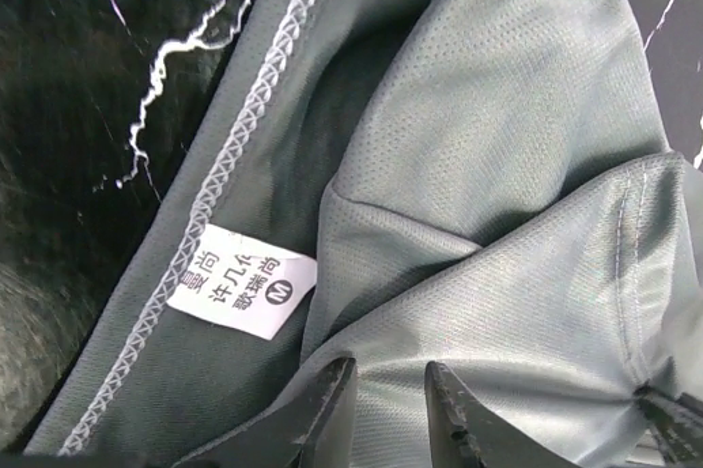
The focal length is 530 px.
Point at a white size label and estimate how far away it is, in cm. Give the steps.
Location: (242, 280)
Edge pixels: (188, 265), (298, 303)
Span in pixels = sqrt((298 - 188)**2 + (303 - 265)**2) = 116 px
True span ~ 2.9 cm
Distance from the camera = focal length * true span / span in pixels = 530 * 2.9 / 116 = 13.2 cm
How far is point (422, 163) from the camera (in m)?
0.129
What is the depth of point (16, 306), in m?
0.102
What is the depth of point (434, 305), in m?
0.146
